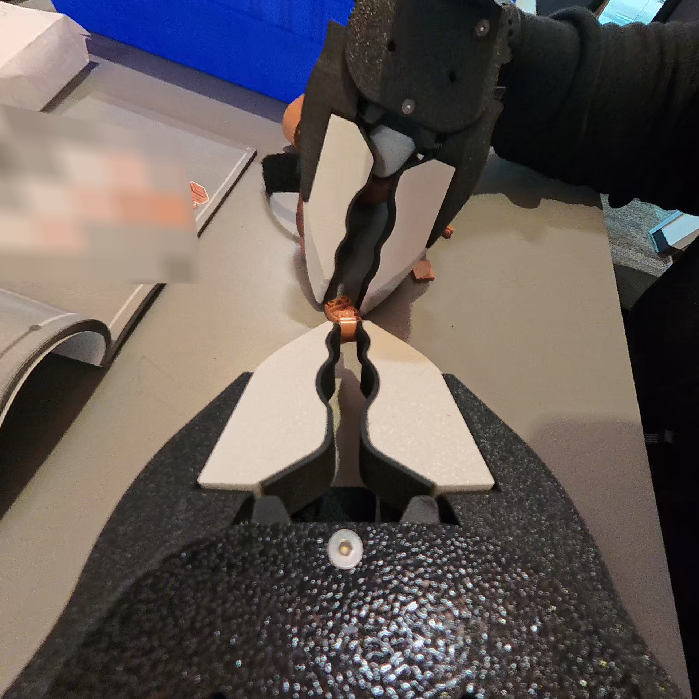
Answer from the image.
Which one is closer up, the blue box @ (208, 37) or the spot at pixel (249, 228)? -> spot at pixel (249, 228)
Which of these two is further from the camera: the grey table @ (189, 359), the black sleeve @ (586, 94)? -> black sleeve
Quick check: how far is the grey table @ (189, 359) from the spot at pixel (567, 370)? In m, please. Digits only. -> 0.242
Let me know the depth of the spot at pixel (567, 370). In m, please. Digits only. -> 0.205
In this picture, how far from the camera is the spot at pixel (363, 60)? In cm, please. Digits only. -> 13.0
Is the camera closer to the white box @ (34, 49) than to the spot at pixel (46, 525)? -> no
